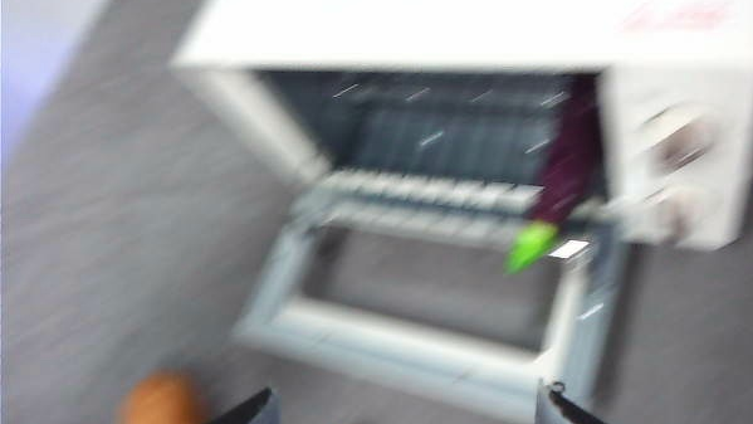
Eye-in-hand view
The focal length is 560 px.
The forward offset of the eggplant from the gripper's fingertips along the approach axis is two hundred fifty-four millimetres.
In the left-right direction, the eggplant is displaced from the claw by ninety-nine millimetres right.
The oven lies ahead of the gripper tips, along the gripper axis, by two hundred nineteen millimetres.
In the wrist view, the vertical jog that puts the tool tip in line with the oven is ninety-three millimetres up.
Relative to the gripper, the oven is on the right.
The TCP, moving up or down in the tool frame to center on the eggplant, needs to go fourteen millimetres up.
